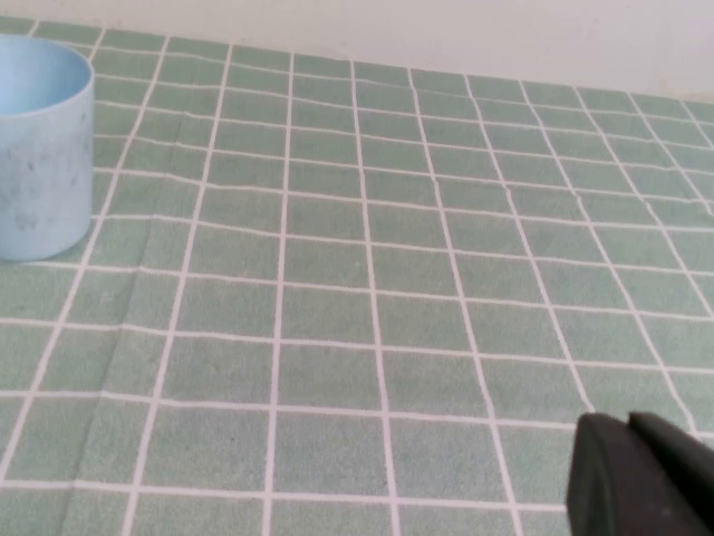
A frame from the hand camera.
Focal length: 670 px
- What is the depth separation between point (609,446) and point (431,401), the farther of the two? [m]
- Something like 0.200 m.
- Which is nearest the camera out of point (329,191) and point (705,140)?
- Should be point (329,191).
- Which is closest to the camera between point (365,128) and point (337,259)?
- Point (337,259), I think.
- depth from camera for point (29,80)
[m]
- It's 0.324 m away.
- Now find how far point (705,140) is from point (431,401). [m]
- They're about 0.391 m apart.
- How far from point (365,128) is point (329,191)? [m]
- 0.087 m or so.
